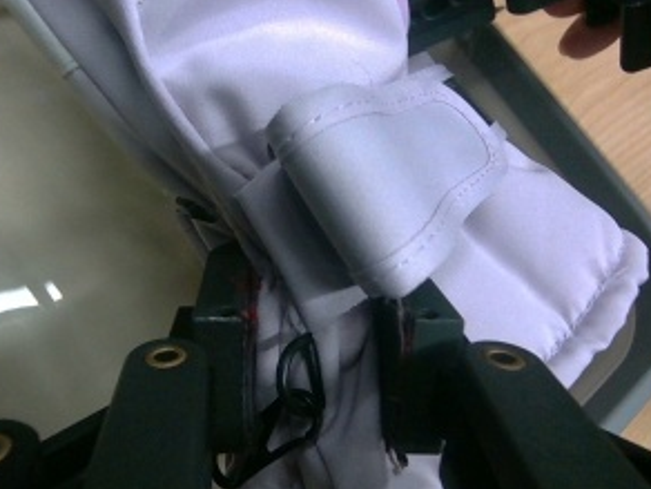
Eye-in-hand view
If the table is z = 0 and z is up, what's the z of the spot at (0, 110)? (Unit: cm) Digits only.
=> 0.0
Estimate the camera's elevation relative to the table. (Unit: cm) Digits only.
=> 16.8
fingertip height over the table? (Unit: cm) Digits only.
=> 7.0
